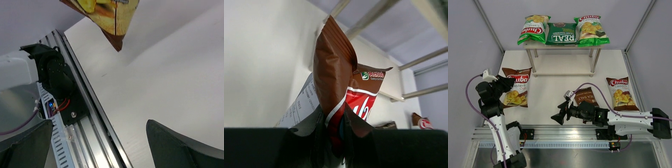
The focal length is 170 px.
Q: If we only count the gripper's forward direction, how far is the held bag @ (109, 18) from the fingertips? Use millimeters. Digits only.
A: 220
Q: State whether the held bag @ (109, 18) appears left or right of the gripper.
A: right
